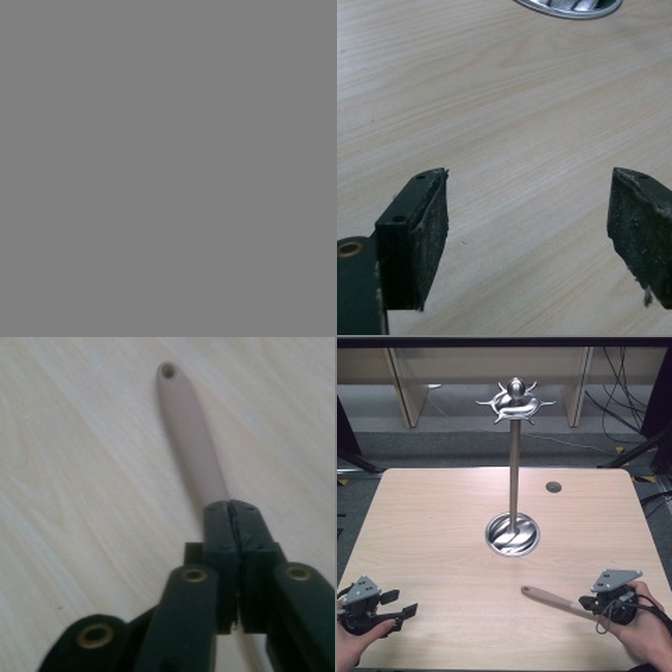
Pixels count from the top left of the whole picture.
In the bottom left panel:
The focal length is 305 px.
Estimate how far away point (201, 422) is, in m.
0.196
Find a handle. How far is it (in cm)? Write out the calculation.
Pixel: (190, 428)
Edge pixels: (171, 444), (209, 431)
Span in pixels = √((209 − 171)² + (444 − 431)²) = 40 px
Real span ≈ 2.6 cm
Distance = focal length × real span ÷ span in pixels = 305 × 2.6 ÷ 40 = 19.8 cm
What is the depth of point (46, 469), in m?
0.189
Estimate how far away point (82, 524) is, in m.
0.175
